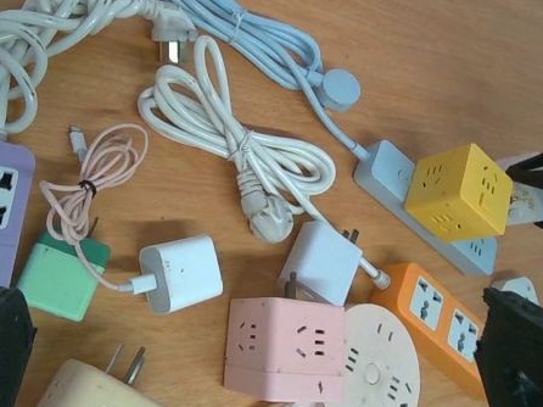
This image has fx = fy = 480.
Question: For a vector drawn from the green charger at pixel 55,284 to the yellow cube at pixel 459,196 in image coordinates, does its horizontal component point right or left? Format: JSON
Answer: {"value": "right"}

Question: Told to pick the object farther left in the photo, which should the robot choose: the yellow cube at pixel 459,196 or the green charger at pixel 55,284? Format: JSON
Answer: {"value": "the green charger"}

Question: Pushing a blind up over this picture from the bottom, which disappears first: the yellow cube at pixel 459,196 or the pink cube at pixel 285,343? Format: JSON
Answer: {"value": "the pink cube"}

